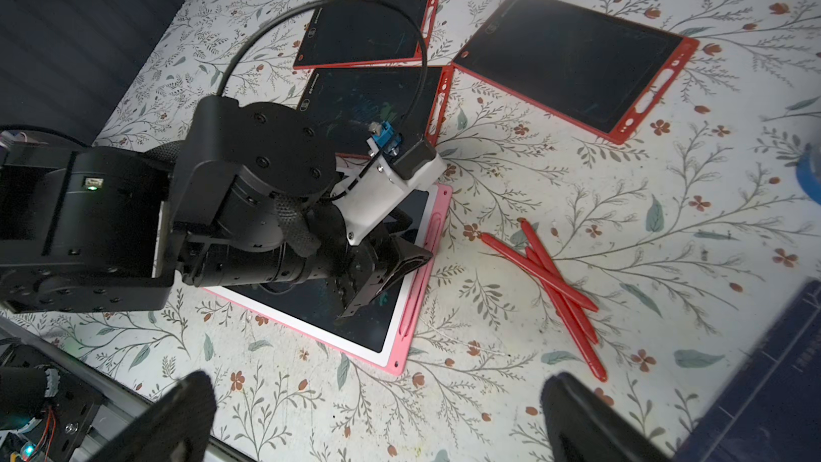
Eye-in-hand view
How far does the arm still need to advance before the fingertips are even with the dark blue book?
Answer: Around 6.9 cm to go.
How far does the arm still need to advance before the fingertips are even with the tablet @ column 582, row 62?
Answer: Around 35.3 cm to go.
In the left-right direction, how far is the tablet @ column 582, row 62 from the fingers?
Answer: Just about 22.4 cm to the right.
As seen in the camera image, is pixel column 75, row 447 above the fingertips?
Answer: No.
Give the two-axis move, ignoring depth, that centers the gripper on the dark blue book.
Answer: 25.6 cm to the right and 13.8 cm down to line up with the dark blue book.
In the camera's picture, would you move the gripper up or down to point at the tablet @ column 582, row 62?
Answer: The answer is up.
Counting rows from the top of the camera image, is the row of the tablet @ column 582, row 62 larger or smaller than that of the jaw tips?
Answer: The row number is smaller for the tablet @ column 582, row 62.
